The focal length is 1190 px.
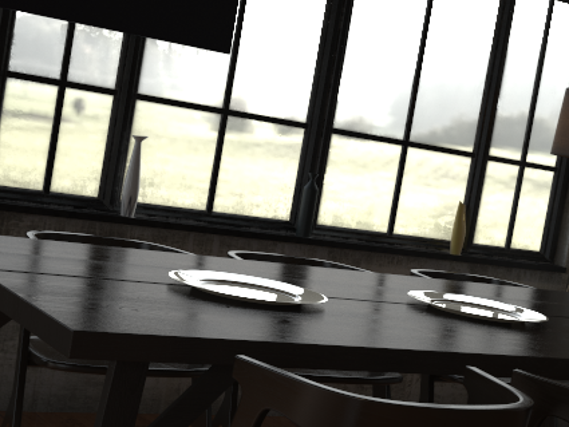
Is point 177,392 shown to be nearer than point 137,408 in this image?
No

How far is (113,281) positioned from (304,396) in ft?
3.71

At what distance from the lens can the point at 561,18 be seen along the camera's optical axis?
7295 mm

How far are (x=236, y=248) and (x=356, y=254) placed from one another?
2.53ft

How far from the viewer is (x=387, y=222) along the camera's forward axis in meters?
6.84

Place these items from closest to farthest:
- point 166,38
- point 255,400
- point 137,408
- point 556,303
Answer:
point 255,400 → point 137,408 → point 556,303 → point 166,38

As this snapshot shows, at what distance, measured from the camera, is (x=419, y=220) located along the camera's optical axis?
22.8 feet

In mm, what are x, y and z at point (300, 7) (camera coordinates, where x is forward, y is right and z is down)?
(6349, 87, -1103)

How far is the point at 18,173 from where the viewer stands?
18.7 feet

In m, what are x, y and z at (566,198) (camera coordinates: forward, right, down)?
(7.52, 1.80, -0.09)

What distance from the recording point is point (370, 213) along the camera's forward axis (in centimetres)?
678

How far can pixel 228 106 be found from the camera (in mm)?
6206

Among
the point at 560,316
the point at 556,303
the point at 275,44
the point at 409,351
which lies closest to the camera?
the point at 409,351

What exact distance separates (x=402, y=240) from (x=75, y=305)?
3.96 metres

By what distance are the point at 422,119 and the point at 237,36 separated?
4.28ft

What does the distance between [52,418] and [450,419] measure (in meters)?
3.43

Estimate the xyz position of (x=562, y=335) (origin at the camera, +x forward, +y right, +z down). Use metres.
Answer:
(4.16, 0.98, 0.43)

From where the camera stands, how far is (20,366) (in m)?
4.35

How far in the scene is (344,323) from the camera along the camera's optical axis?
11.8 ft

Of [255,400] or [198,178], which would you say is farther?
[198,178]

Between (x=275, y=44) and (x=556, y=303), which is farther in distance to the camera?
(x=275, y=44)

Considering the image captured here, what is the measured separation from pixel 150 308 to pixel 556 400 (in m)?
1.15

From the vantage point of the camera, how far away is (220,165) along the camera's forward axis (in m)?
6.24
